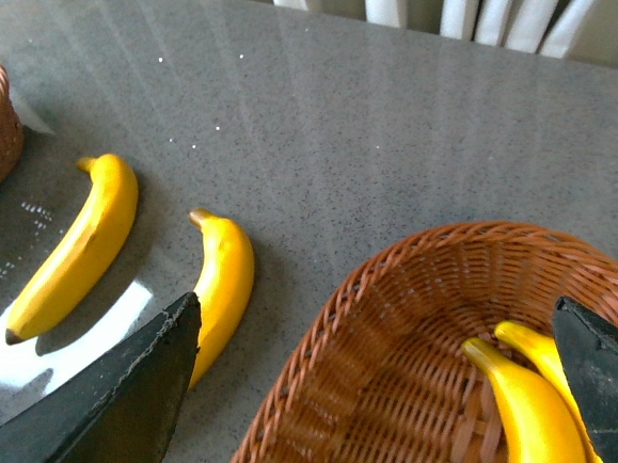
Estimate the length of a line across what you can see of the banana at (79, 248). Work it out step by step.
Physical size ≈ 16.8 cm
Endpoints: (41, 333), (121, 158)
Apparent size = √((121 − 41)² + (333 − 158)²) = 192 px
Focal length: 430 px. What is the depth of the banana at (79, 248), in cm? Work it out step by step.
Distance = focal length × physical size ÷ apparent size = 430 × 16.8 ÷ 192 = 37.6 cm
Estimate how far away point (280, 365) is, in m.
0.311
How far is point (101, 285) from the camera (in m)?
0.365
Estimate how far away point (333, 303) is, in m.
0.266
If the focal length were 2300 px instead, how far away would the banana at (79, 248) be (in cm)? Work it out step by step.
Distance = focal length × physical size ÷ apparent size = 2300 × 16.8 ÷ 192 = 201.2 cm
